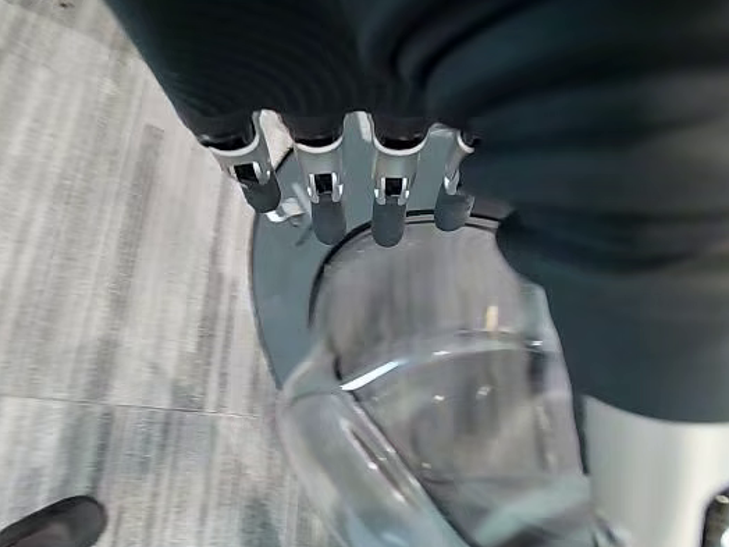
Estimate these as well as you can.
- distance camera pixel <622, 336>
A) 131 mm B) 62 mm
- B
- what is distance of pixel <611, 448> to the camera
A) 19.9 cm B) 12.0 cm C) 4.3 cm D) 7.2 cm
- D
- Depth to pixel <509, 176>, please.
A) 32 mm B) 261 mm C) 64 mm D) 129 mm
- C
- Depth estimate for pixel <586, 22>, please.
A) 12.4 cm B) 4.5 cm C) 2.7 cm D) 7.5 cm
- B
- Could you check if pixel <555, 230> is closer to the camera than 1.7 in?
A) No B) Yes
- A
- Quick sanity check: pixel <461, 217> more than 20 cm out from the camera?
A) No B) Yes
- A
